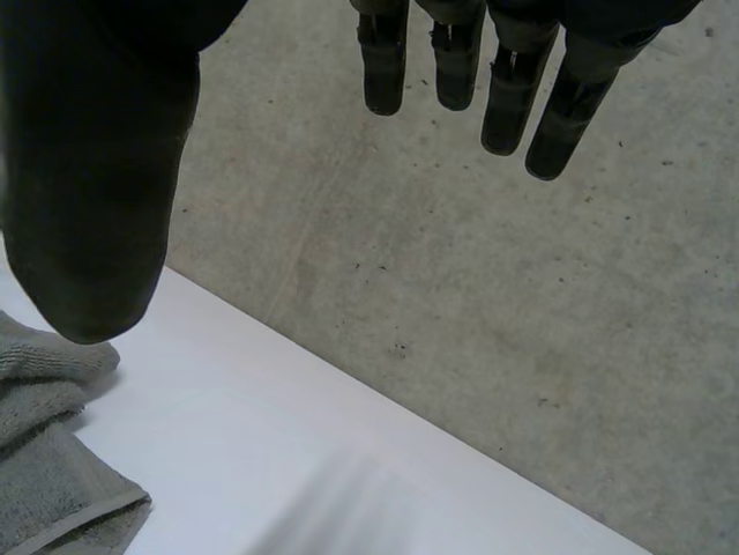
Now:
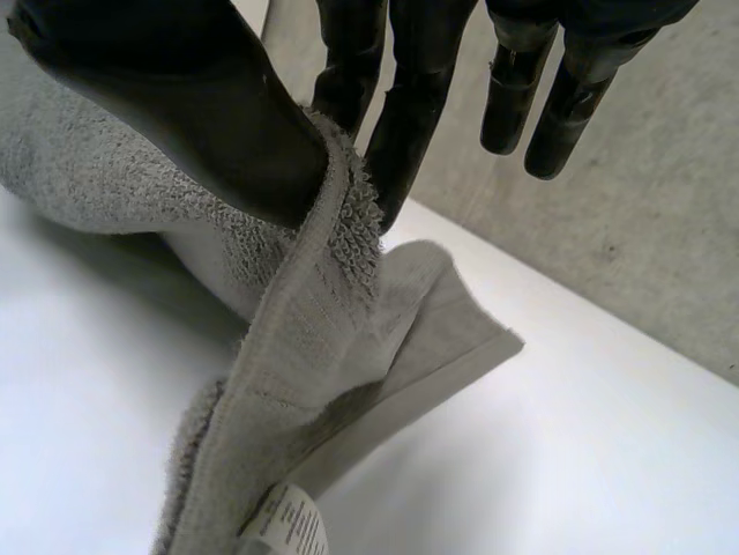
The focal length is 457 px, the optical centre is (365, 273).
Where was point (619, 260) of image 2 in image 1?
[409, 358]
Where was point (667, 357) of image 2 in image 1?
[452, 449]
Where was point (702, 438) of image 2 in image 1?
[476, 539]
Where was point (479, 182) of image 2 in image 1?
[282, 280]
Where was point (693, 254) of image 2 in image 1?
[466, 352]
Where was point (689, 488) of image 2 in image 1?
out of view
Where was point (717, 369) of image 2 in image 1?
[491, 453]
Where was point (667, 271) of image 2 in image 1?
[448, 367]
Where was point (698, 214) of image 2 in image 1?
[467, 317]
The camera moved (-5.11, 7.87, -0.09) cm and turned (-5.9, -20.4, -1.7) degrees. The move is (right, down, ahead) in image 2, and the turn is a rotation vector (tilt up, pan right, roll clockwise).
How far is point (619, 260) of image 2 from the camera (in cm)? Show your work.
Match in image 1: (409, 358)
Lens distortion: small
Corrected for the turn = (409, 358) rotated by (5.9, 20.4, 1.7) degrees = (583, 320)
Shift in y = 320 − 260 = 60 px
Pixels from centre = 320 − 273 = 47 px
Depth = (focal length × move down − pixels from centre × move ahead) ÷ shift = (457 × 7.87 − 47 × (-0.09)) ÷ 60 = (3596.59 − (-4.23)) ÷ 60 = 3600.82 ÷ 60 = 60.0 cm
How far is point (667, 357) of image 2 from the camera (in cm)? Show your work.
Match in image 1: (452, 449)
Lens distortion: small
Corrected for the turn = (452, 449) rotated by (5.9, 20.4, 1.7) degrees = (629, 422)
Shift in y = 422 − 357 = 65 px
Pixels from centre = 422 − 273 = 149 px
Depth = (focal length × move down − pixels from centre × move ahead) ÷ shift = (457 × 7.87 − 149 × (-0.09)) ÷ 65 = (3596.59 − (-13.41)) ÷ 65 = 3610 ÷ 65 = 55.5 cm
